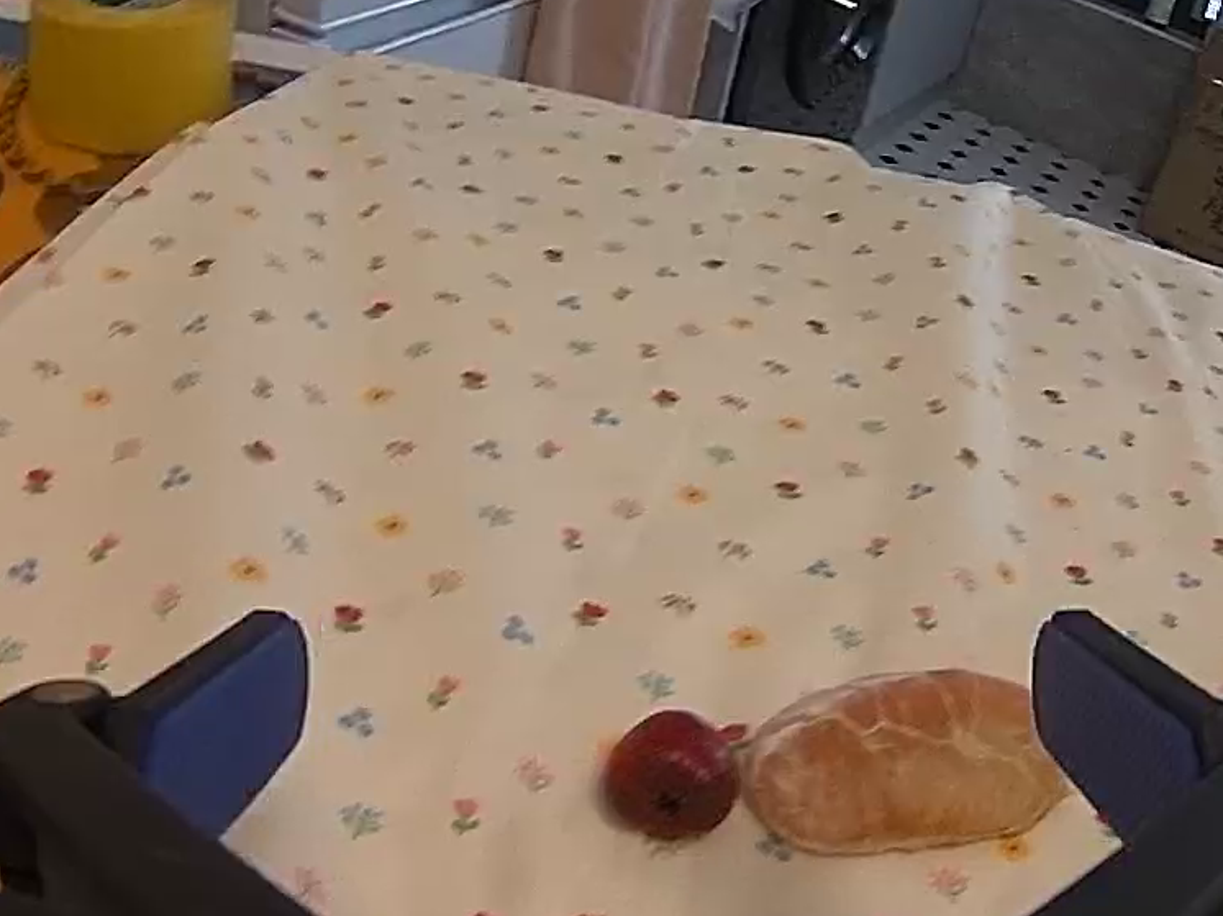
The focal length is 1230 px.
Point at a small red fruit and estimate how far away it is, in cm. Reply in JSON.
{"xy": [674, 770], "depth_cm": 21.7}
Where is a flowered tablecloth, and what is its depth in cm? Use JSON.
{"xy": [559, 390], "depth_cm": 33.7}
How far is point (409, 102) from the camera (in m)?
0.478
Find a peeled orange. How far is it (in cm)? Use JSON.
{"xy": [904, 779], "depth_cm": 23.1}
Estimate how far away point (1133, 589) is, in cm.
31.7
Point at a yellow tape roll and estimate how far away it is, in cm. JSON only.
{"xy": [133, 58], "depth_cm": 38.9}
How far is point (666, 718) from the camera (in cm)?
22.6
